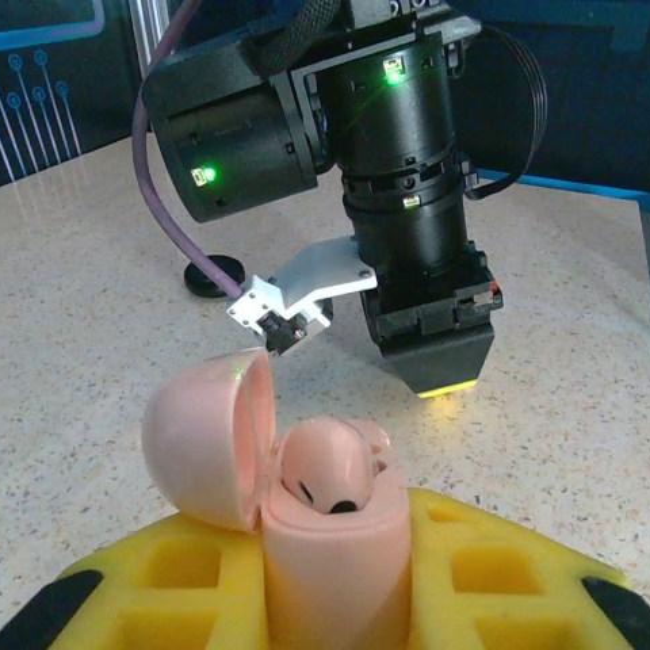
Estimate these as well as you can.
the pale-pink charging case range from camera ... 2.5 inches
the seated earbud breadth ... 0.5 inches
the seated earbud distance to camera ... 2.7 inches
